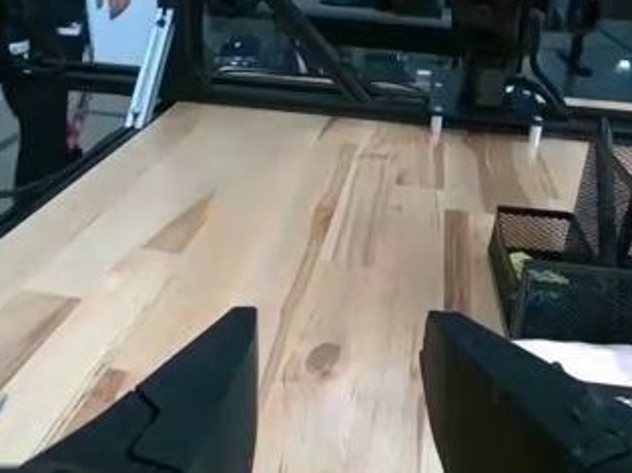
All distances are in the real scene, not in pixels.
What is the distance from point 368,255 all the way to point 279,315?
0.099m

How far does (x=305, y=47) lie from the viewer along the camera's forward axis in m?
0.725

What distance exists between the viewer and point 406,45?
898 millimetres

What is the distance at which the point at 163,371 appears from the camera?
79 mm

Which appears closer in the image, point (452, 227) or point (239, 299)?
point (239, 299)

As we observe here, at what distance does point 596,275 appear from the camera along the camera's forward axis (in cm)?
35.9

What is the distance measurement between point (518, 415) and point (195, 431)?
0.035m

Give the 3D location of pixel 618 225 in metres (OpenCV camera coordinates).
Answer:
(0.171, -0.006, 0.375)

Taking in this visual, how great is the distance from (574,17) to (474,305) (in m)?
0.244

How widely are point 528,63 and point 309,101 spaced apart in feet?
0.801

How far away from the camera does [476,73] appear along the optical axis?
0.720 metres

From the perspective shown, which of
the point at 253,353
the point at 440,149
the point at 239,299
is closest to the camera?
the point at 253,353

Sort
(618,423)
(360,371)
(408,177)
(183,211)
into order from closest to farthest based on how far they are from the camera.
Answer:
1. (618,423)
2. (360,371)
3. (183,211)
4. (408,177)

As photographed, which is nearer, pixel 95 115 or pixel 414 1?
pixel 414 1

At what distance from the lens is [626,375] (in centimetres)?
34.1

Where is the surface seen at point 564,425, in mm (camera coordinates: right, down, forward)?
(25, 19, 67)

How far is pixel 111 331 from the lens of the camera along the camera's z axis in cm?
37.1

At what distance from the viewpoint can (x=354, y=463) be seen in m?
0.298

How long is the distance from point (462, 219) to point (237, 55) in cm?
41.4

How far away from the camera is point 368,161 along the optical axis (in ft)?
2.069

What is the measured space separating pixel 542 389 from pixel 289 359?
292 mm

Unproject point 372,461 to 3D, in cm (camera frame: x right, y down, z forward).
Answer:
(2.5, 10.3, 30.0)

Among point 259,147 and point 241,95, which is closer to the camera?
point 259,147
